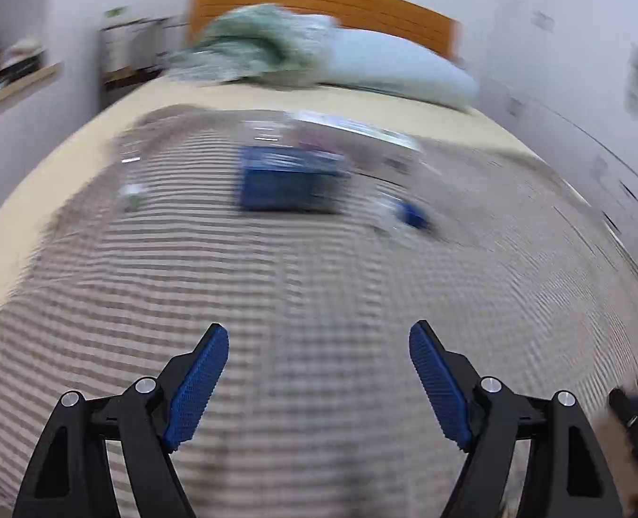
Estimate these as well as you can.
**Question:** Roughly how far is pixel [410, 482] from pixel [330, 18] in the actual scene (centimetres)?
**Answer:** about 143.3 centimetres

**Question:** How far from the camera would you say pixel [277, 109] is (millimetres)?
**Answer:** about 689 millimetres

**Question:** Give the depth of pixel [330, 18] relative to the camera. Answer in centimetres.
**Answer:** about 94.2 centimetres

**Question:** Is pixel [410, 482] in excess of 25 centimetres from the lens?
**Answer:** no

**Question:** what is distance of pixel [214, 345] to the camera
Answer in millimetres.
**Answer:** about 99 millimetres

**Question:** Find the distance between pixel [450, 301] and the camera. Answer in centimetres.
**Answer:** about 28.6 centimetres

